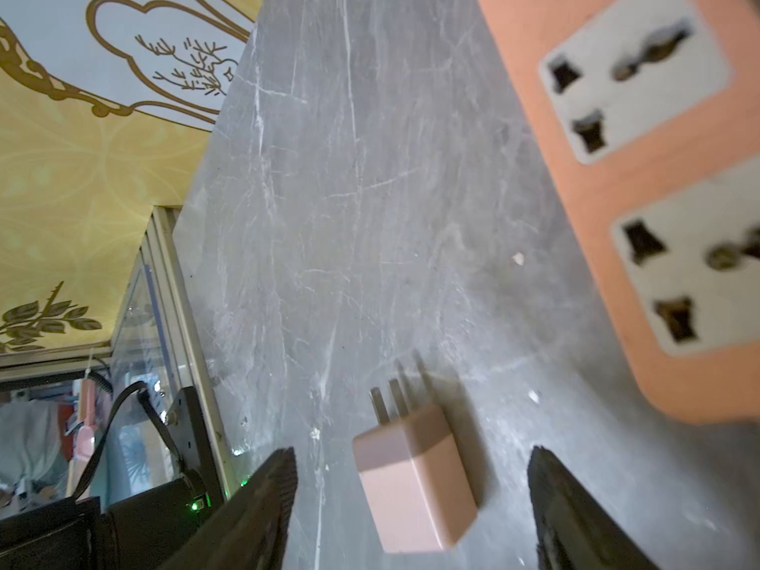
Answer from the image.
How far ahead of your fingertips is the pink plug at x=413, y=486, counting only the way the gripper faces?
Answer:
1.9 centimetres.
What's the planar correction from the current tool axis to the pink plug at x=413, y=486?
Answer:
0.3 centimetres to the right, 3.7 centimetres down.
